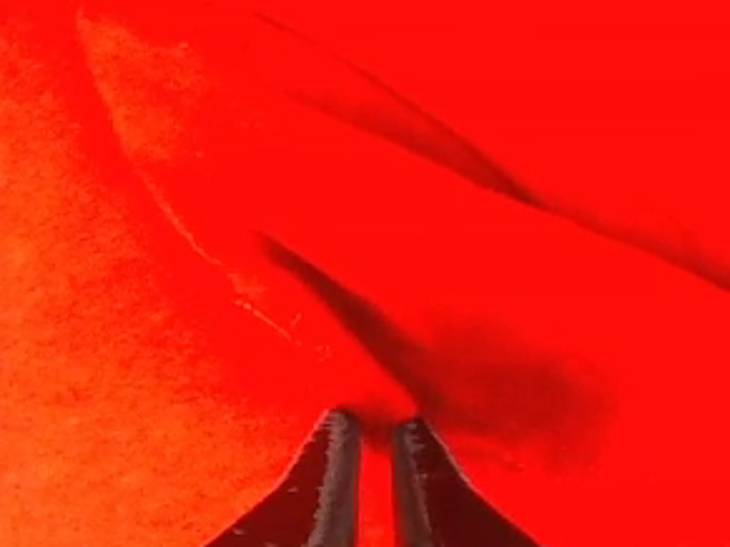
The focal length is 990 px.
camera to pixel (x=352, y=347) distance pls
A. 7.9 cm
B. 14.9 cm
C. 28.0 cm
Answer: B
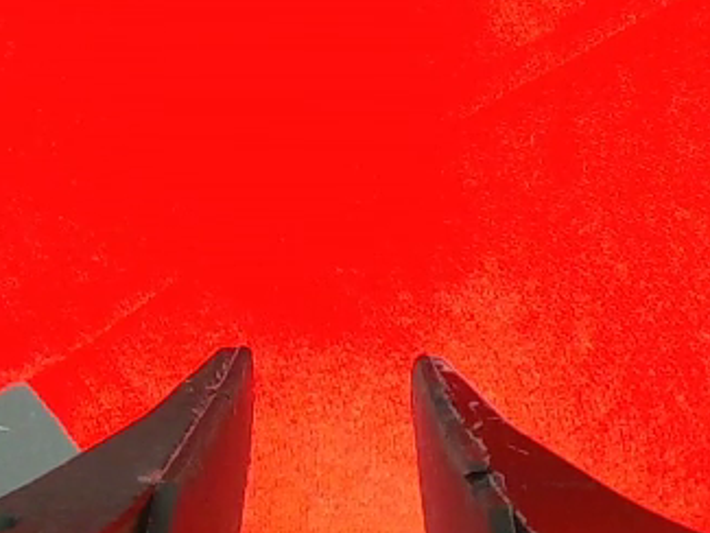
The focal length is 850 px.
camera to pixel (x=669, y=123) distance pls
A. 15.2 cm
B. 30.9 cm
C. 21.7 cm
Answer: A
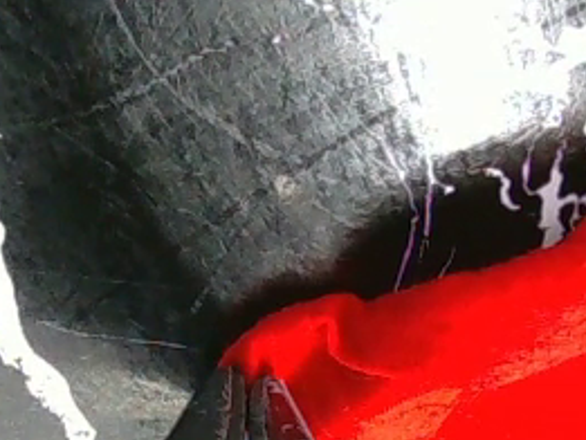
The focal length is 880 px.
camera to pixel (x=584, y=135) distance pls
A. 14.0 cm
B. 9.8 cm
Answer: A
